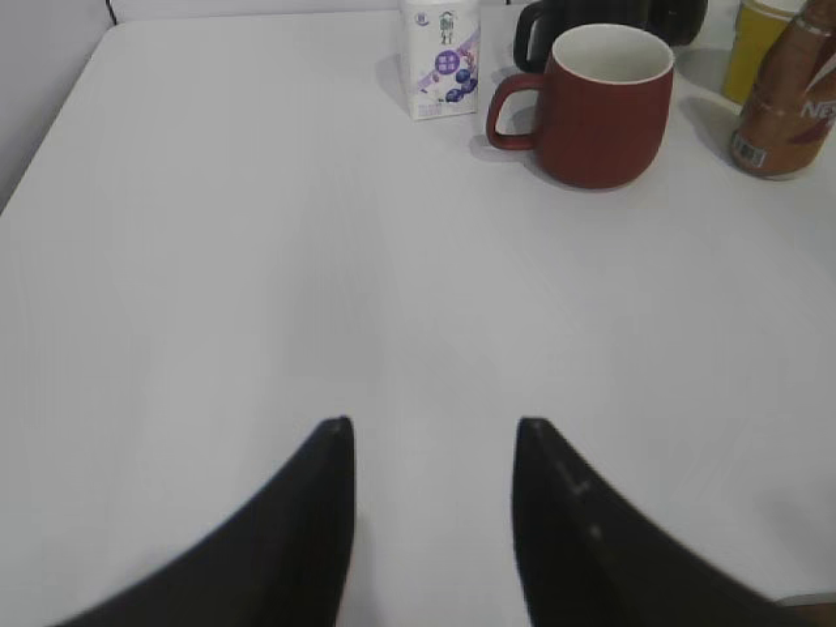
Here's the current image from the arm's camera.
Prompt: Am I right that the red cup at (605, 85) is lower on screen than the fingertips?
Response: no

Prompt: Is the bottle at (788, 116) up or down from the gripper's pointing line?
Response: up

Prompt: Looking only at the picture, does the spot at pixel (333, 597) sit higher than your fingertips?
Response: no

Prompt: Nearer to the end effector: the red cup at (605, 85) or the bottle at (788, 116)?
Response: the red cup

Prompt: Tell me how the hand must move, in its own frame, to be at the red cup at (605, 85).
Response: 10.8 cm right; 5.2 cm up; 31.0 cm forward

